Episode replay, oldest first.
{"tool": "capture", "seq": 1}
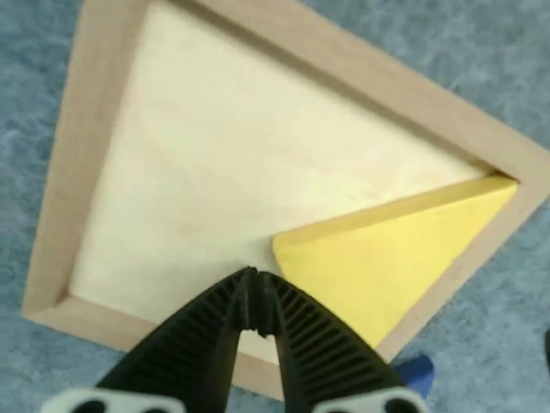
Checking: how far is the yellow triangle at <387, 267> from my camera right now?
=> I'd say 11.7 cm.
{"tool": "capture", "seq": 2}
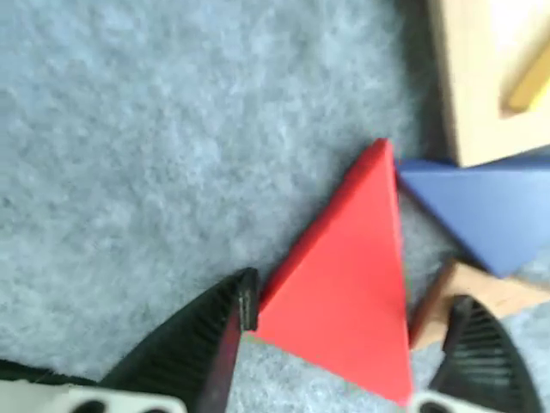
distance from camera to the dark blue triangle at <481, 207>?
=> I'd estimate 10.8 cm.
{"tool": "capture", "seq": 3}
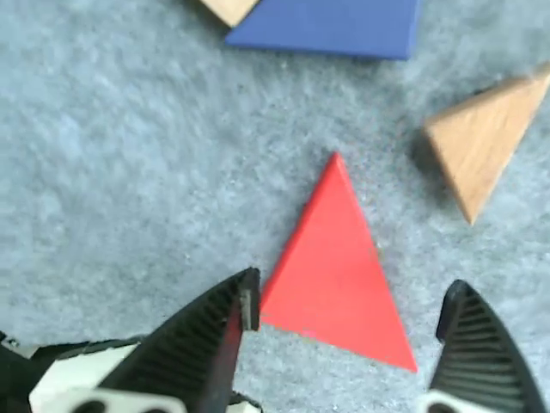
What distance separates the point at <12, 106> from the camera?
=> Roughly 11.7 cm.
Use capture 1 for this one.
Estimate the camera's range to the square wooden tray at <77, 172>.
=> It's about 10.4 cm away.
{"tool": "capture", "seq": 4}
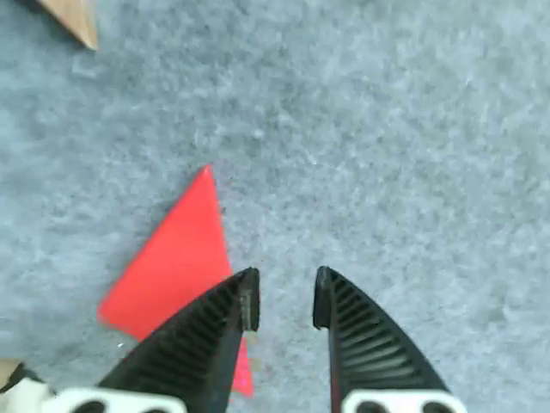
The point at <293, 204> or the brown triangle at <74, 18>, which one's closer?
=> It looks like the brown triangle at <74, 18> is nearer.
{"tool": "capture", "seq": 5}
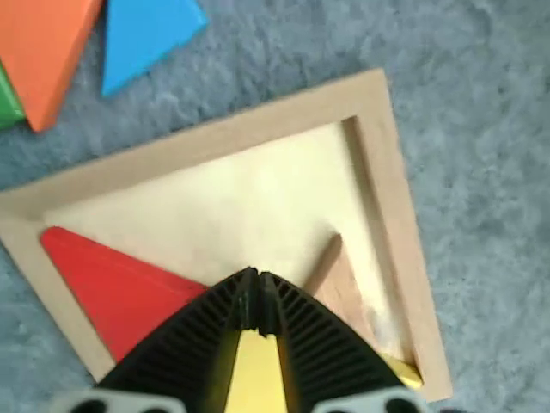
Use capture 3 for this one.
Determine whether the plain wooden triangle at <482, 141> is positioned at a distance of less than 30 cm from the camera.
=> Yes
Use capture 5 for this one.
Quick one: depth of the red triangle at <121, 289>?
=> About 12.3 cm.
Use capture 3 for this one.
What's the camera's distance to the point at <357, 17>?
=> I'd estimate 9.4 cm.
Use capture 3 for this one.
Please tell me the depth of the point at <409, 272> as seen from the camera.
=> Its depth is about 13.9 cm.
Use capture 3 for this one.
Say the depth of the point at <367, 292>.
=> Close to 14.1 cm.
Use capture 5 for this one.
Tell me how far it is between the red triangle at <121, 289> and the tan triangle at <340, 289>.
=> Approximately 7.0 cm.
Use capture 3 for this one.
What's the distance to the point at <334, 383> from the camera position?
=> Close to 16.8 cm.
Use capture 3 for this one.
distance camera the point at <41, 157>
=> Estimated at 12.4 cm.
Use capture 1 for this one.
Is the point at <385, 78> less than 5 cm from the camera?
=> No
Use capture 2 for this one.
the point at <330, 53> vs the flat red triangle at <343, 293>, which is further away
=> It would be the flat red triangle at <343, 293>.
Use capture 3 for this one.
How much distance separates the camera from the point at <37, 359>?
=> It's 17.2 cm away.
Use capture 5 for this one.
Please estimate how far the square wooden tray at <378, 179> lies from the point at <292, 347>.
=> Just about 5.3 cm.
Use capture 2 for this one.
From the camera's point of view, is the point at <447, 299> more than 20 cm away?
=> No
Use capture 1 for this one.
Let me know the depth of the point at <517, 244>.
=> 12.2 cm.
